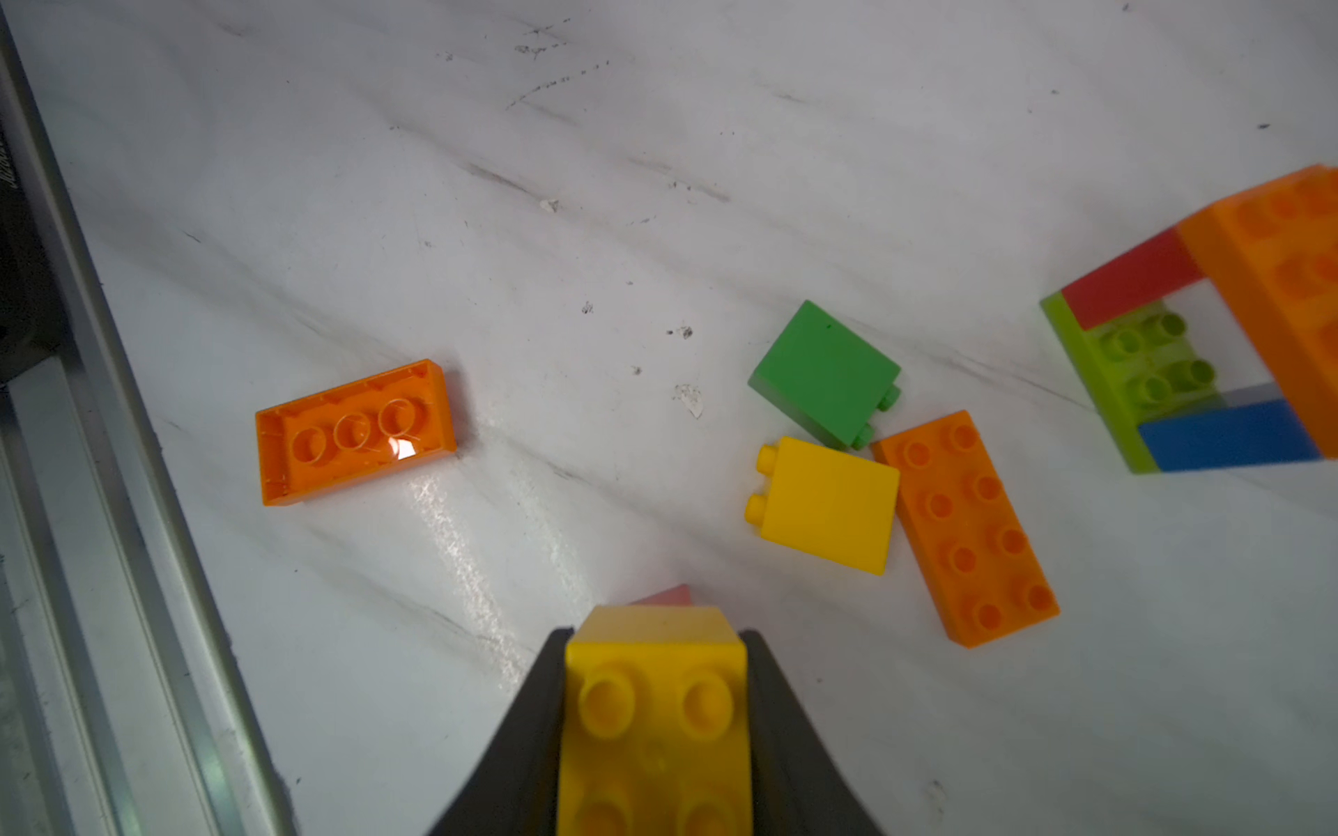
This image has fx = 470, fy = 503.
the small green studded plastic brick at (824, 375) or the yellow brick at (652, 773) farther away	small green studded plastic brick
width (the small green studded plastic brick at (824, 375)) (centimetres)	4
